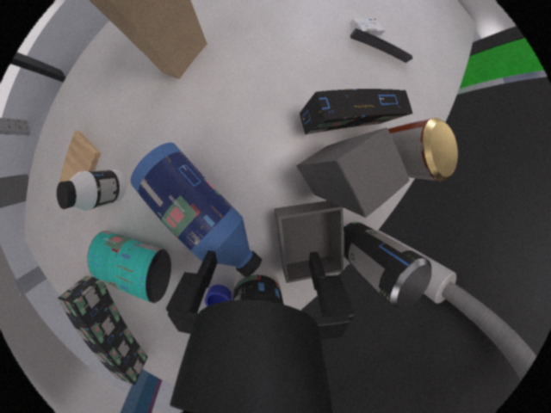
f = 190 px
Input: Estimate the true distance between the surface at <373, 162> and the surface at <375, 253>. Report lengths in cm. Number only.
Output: 9.8
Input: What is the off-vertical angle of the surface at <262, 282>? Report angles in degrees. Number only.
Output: 0
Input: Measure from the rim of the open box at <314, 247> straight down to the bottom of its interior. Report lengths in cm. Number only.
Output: 4.1
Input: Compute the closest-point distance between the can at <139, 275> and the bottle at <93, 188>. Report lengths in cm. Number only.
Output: 3.6
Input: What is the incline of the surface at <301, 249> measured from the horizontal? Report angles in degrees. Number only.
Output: 0
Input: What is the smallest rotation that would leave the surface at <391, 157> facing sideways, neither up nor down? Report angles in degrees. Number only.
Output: 90
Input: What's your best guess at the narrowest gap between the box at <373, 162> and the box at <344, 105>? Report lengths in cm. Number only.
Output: 1.9
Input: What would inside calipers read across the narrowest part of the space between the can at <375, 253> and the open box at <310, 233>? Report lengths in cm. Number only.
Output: 0.7
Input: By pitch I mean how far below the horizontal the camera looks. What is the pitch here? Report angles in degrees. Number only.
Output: 78
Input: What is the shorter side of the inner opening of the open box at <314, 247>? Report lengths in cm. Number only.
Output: 6.6
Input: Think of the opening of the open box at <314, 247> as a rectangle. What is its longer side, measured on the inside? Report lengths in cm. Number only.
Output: 7.6
